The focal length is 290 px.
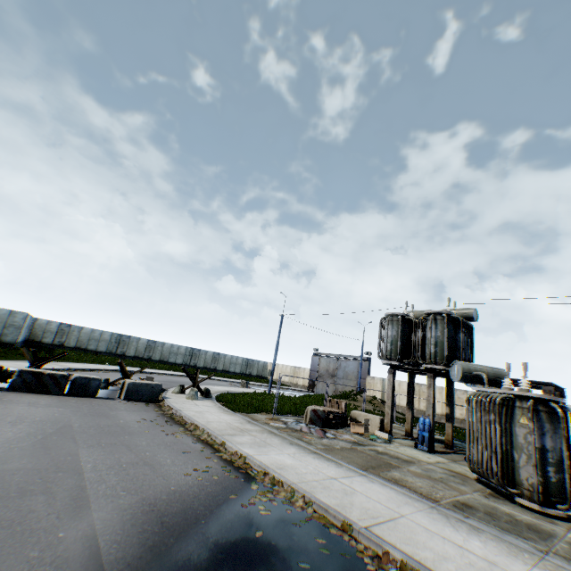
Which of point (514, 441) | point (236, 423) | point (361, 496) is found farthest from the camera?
point (236, 423)

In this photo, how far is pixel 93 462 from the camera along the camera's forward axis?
244 inches

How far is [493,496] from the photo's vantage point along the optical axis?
320 inches

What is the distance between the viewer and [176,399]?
15.0 metres

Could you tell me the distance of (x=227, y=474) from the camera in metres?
6.84

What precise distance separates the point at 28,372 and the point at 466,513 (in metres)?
15.6

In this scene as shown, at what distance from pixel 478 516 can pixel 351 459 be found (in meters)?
3.70

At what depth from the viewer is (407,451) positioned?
12.3 metres

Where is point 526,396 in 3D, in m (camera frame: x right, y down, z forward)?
(6.97, 3.21, 8.25)

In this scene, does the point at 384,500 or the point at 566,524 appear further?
the point at 566,524

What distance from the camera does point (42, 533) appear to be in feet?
12.5

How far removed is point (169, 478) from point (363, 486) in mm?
4575

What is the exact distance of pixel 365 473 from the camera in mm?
8148

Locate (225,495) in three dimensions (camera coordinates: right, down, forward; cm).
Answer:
(-121, 423, 575)

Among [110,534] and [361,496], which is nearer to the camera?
[110,534]

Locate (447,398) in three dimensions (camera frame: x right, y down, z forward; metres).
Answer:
(8.62, 6.01, 15.20)

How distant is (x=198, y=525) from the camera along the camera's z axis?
4570mm

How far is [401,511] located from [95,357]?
34286mm

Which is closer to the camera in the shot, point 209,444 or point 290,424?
point 209,444

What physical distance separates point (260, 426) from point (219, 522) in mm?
7375

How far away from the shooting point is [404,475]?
8664mm

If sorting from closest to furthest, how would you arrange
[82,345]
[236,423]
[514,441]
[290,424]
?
[514,441]
[236,423]
[290,424]
[82,345]

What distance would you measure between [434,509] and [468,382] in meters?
5.92
